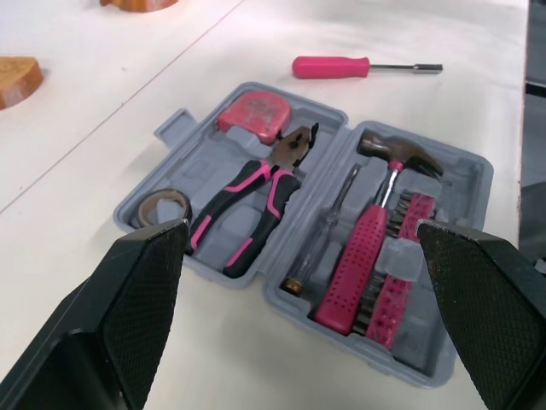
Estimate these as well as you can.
I'm trying to figure out if the spot at (479,268) or the spot at (108,172) is closer to the camera. Which?
The spot at (479,268).
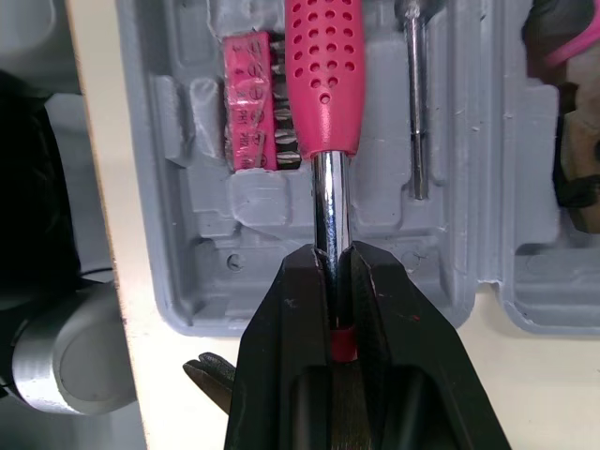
I'm trying to figure out if the spot at (374,250) or the spot at (566,172) is closer to the camera. Which?
The spot at (374,250).
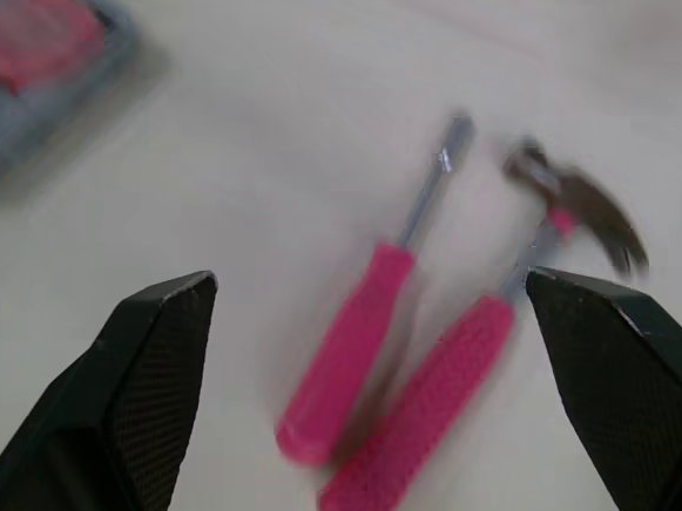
I'm trying to figure out if the spot at (464,483) or the spot at (433,329) is closer to the camera. Which?
The spot at (464,483).
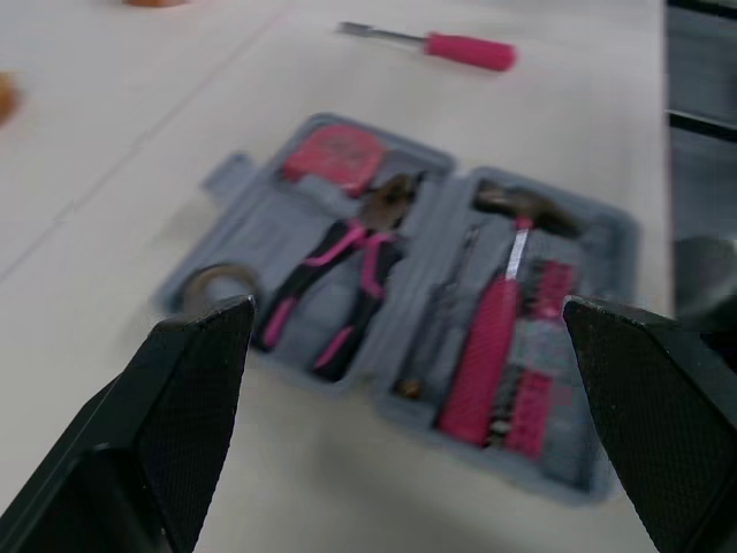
I'm trying to figure out if the spot at (388,366) or the spot at (227,252) is closer to the camera. Which?
The spot at (388,366).
